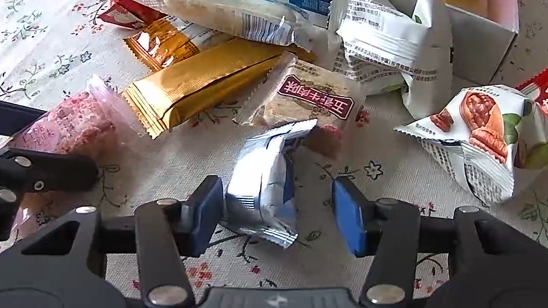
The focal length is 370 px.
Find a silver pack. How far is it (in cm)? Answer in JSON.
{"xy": [264, 185], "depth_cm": 12.6}
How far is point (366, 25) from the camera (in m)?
0.177
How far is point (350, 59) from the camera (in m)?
0.186
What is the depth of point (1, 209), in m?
0.092
